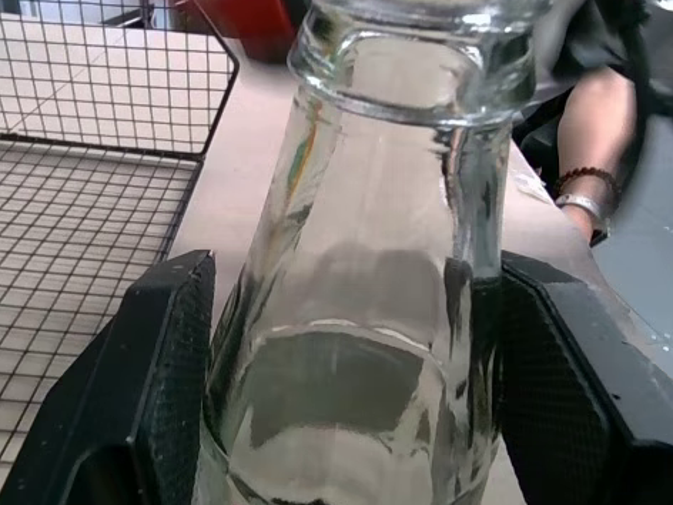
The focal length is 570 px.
* **distance from camera to pixel 198,317:** 8.7 cm.
* **direct distance pixel 198,317–pixel 103,288:** 20.8 cm.
* **nearer item, pixel 472,276 vs pixel 231,187:** Pixel 472,276.
* **pixel 486,395 observed depth:** 8.3 cm.
* **pixel 10,401 depth from viewpoint:** 21.2 cm.
* **pixel 337,30 z distance from camera:** 7.3 cm.
